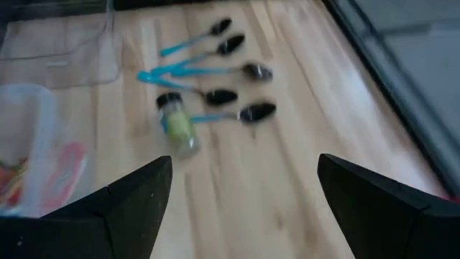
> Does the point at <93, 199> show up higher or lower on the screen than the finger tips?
Lower
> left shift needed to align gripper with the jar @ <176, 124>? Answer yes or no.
Yes
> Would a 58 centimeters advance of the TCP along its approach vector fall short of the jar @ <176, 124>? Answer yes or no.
No
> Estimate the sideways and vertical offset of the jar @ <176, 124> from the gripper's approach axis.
Left by 9.0 centimeters, then down by 6.4 centimeters
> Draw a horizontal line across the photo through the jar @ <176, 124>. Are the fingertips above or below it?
Below
